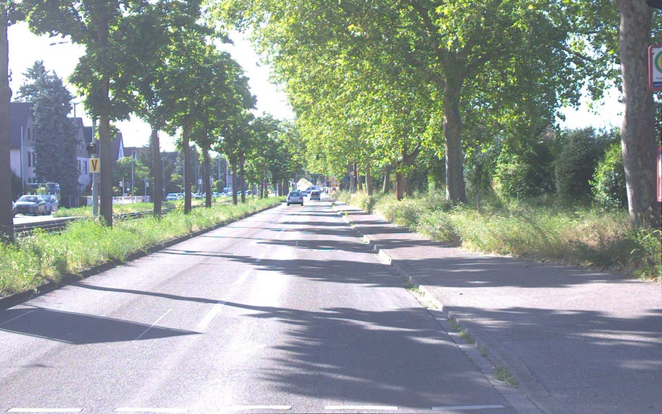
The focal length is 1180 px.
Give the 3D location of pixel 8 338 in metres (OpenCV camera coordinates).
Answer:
(-3.28, 1.38, 12.12)

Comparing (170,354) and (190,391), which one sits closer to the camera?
(190,391)

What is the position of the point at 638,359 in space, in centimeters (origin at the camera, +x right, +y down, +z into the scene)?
(254, 127, 969)

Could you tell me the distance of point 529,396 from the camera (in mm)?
8710

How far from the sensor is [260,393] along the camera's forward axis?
869 cm

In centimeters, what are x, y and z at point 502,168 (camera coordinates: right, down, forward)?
(1000, -198, 6805)

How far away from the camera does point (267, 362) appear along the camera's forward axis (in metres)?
10.3

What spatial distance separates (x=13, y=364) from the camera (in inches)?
404

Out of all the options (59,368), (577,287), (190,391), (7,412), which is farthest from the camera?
(577,287)

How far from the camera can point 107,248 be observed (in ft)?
76.6

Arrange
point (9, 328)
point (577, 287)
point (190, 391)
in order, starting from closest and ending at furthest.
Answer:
point (190, 391)
point (9, 328)
point (577, 287)

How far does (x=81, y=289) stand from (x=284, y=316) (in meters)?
5.14

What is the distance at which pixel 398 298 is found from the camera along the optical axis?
16.2 meters

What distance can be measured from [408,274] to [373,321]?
755cm

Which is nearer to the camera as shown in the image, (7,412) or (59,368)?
(7,412)

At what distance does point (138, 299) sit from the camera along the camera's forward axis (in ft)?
53.2

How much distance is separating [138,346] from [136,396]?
2.81m

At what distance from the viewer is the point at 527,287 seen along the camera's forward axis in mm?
16361

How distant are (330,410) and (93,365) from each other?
9.66ft

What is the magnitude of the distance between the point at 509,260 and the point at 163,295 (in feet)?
26.3

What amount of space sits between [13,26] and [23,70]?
794mm

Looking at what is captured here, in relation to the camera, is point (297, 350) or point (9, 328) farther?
point (9, 328)

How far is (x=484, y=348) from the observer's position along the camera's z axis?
1108 cm
